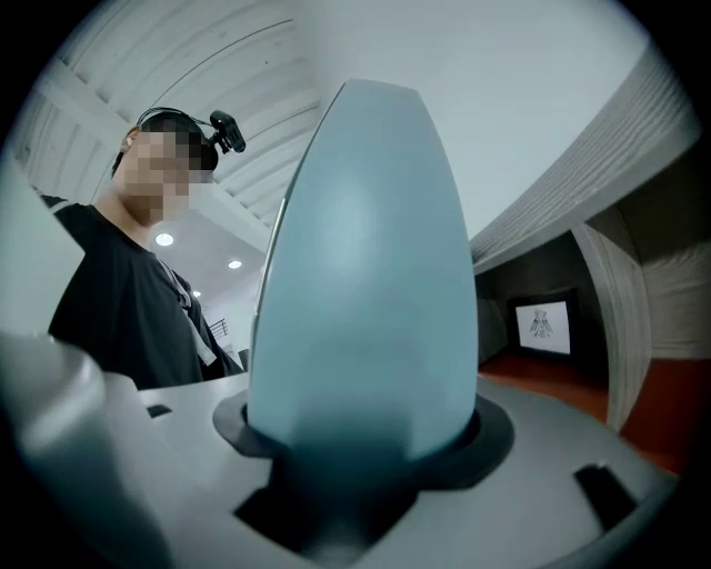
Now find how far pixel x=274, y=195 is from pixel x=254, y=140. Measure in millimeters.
696 mm or so.
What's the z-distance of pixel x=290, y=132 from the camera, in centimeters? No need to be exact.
About 114 cm from the camera.
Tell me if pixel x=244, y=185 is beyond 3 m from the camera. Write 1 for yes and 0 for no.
0
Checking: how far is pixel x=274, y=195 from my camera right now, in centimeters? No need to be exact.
172 cm or so.
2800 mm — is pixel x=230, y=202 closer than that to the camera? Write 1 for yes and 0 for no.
1
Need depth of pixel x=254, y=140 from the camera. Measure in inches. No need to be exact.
Roughly 42 in.
